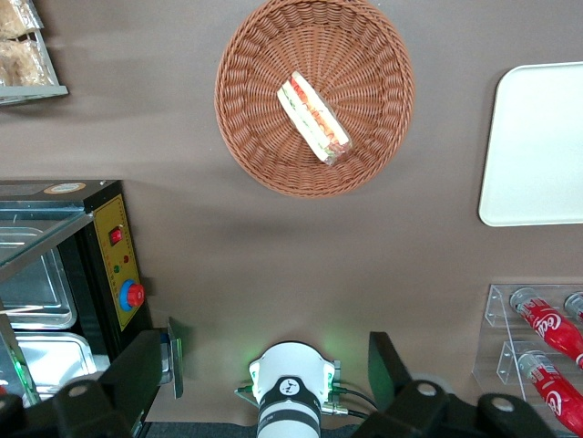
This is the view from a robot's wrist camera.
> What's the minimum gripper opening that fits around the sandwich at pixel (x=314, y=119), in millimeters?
54 mm
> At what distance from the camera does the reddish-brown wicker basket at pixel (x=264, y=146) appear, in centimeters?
58.9 cm
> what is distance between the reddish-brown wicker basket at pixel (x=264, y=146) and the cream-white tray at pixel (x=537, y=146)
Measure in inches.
17.9 in
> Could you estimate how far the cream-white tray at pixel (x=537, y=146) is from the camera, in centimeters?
58.3 cm
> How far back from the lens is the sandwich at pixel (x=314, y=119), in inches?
19.3 in
